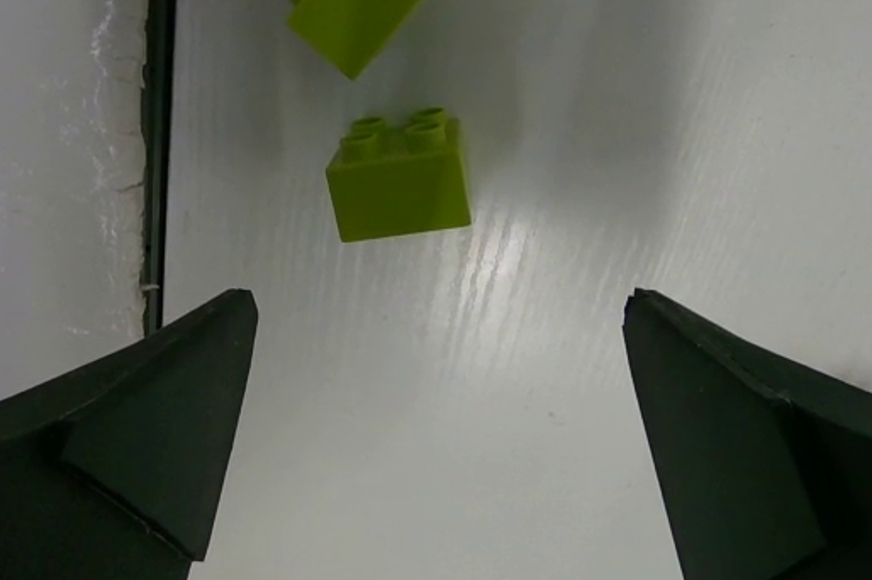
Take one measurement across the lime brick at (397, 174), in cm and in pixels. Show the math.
Real size ≈ 3.2 cm
Edges: (327, 184), (463, 165)
Size in the image = √((463 - 327)² + (184 - 165)²) = 137 px
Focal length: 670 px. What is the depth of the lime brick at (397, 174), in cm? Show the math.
Depth = focal length · real size / size in the image = 670 · 3.2 / 137 = 15.6 cm
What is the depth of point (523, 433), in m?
0.218
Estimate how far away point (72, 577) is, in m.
0.077
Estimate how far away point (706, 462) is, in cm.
10.5
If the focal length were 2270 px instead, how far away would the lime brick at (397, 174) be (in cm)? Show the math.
Depth = focal length · real size / size in the image = 2270 · 3.2 / 137 = 53.0 cm
